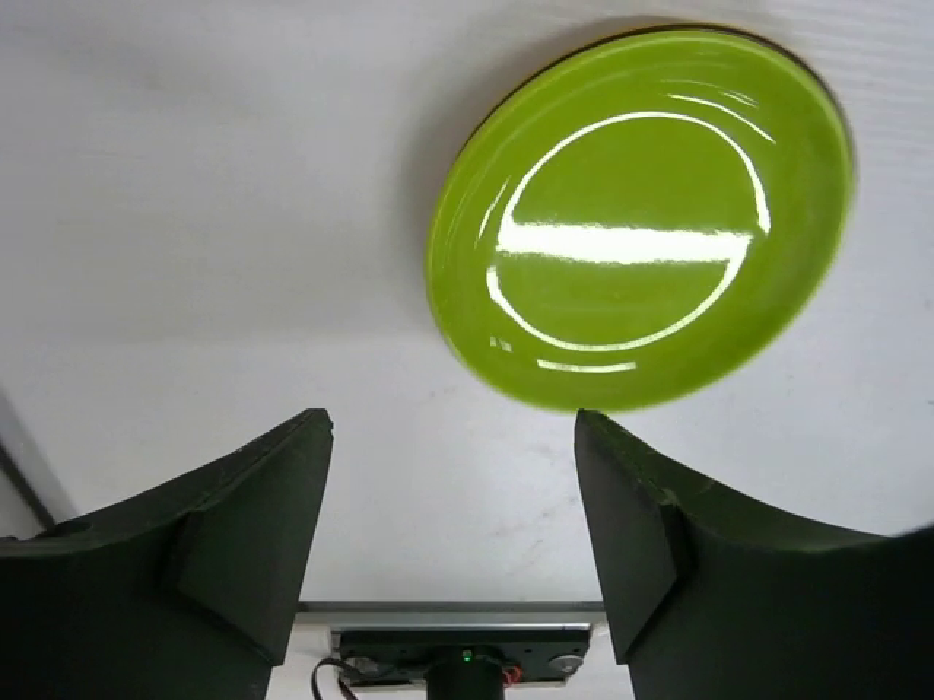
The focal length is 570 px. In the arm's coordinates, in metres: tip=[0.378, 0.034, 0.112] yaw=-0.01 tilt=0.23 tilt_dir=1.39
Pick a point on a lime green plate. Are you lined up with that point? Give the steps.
Lime green plate: pixel (639, 215)
Spot straight below the gripper: (446, 274)
Error right in the image ~ 0.072 m
Error up in the image ~ 0.016 m
Image right, in the arm's axes = (cos(yaw), sin(yaw)) = (cos(-0.01), sin(-0.01)) = (1.000, -0.010)
Image up, in the arm's axes = (-sin(yaw), cos(yaw)) = (0.010, 1.000)
Move = error right * image right + error up * image up = 0.072 * (1.000, -0.010) + 0.016 * (0.010, 1.000) = (0.072, 0.015) m
Goal = tip + move = (0.378, 0.034) + (0.072, 0.015) = (0.450, 0.049) m
Length of the move = sqrt(0.072**2 + 0.015**2) = 0.074 m
Lined up (within 0.02 m)? 0.074 >= 0.02, so no
